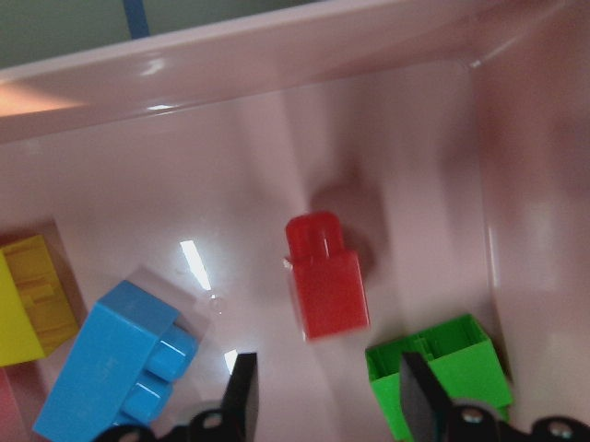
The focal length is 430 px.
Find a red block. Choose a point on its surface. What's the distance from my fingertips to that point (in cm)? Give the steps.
Where the fingertips would meet: at (329, 378), depth: about 16.0 cm
Red block: at (326, 272), depth: about 19.3 cm
Ahead = object depth - fingertip depth = 19.3 - 16.0 = 3.3 cm
Right of the fingertips: about 0.1 cm
Down from the fingertips: about -3.6 cm
Distance = sqrt(ahead^2 + right^2 + down^2) = sqrt(3.3^2 + 0.1^2 + (-3.6)^2) = 4.9 cm
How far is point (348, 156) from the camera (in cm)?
22.4
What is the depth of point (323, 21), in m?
0.114
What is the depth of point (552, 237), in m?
0.187
